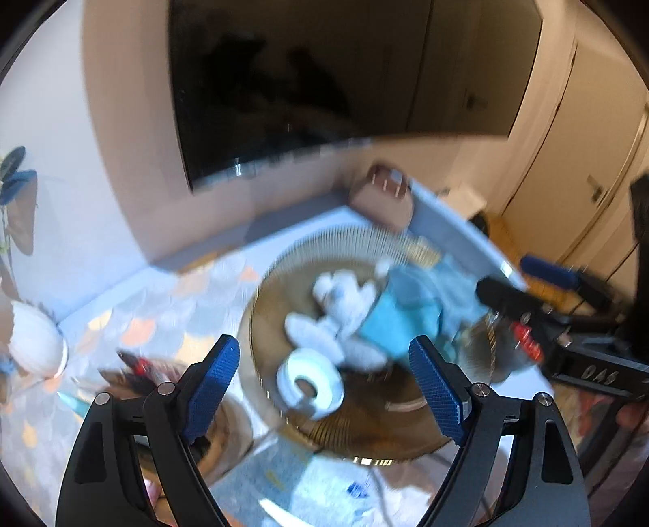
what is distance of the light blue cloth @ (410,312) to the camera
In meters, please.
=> 0.247
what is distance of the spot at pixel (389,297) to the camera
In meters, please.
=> 0.252
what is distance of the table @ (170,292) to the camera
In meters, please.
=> 0.300
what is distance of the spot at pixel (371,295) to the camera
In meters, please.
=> 0.277
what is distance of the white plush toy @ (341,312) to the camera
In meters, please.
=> 0.269
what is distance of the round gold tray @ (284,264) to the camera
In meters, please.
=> 0.272
